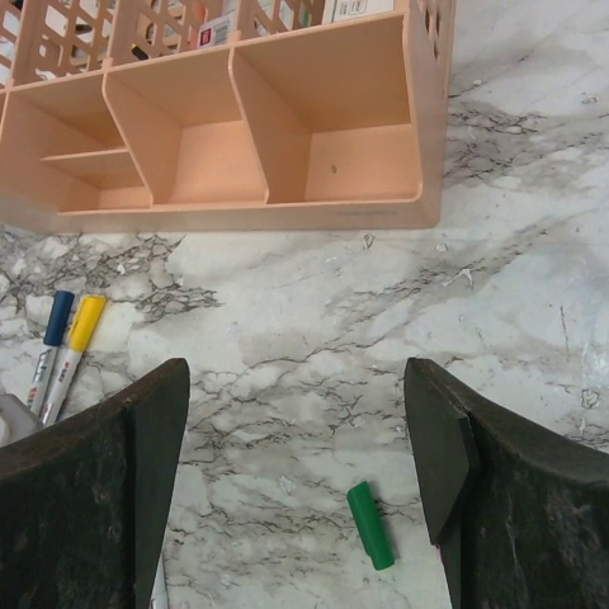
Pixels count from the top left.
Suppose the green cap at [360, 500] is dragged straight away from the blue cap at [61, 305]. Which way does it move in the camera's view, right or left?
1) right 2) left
1) right
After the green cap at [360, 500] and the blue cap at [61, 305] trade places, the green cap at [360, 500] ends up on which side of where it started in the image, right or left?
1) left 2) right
1) left
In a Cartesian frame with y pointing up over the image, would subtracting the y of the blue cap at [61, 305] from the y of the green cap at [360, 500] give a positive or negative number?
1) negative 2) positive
1) negative
